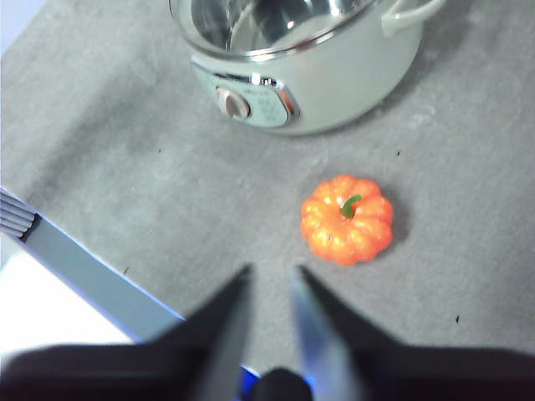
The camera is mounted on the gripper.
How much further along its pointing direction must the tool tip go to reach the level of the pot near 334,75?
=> 23.4 cm
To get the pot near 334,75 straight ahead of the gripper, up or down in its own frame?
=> up
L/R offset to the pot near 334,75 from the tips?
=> right: 5.4 cm
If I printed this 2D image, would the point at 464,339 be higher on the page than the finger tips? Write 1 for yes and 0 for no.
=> 0
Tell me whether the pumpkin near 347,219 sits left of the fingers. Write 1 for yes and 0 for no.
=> 0
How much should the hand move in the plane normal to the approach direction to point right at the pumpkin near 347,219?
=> right: 6.4 cm / down: 6.2 cm
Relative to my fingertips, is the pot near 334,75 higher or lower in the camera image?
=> higher
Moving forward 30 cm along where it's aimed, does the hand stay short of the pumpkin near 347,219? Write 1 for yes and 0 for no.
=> 0
